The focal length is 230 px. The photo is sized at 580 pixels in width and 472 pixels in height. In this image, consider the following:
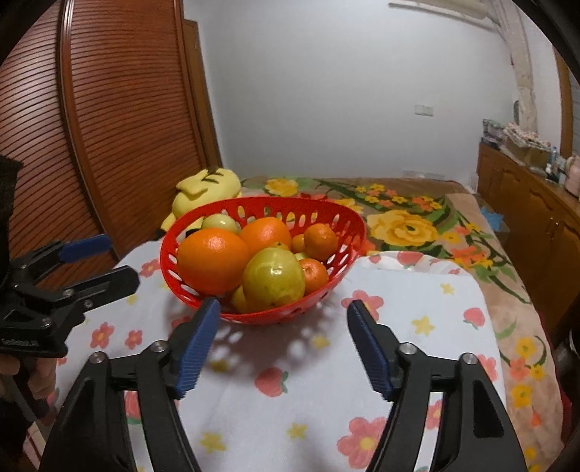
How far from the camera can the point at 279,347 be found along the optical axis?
239mm

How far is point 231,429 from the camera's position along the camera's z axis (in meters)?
0.157

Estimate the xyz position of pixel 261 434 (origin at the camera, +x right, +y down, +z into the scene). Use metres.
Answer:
(-0.025, 0.184, 0.153)

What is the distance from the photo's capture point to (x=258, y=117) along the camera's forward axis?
1923 millimetres

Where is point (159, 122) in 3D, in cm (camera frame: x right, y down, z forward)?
(-60.4, -53.4, 85.1)

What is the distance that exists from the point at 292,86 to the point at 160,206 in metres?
1.503

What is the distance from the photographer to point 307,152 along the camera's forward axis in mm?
2013

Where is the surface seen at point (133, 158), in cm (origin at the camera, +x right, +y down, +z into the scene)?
(-64.5, -32.7, 75.6)

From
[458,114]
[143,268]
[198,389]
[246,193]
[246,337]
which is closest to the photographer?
[198,389]

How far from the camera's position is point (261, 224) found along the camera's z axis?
1.014ft

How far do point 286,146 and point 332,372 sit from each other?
2071 millimetres

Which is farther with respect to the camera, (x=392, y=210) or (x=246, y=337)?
(x=392, y=210)

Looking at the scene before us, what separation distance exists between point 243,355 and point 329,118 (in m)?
1.962

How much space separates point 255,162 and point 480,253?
6.714 feet

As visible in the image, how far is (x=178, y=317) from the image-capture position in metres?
0.282

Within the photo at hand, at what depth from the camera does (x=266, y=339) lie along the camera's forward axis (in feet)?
0.819

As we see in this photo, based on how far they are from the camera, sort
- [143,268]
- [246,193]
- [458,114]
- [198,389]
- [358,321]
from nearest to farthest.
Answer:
[358,321]
[198,389]
[143,268]
[246,193]
[458,114]

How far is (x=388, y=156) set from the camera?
1814mm

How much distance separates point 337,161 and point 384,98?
730 millimetres

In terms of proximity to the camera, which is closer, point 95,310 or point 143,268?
point 95,310

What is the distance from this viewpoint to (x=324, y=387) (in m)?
0.192

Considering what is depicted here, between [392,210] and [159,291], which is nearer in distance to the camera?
[159,291]

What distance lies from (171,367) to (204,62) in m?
2.499
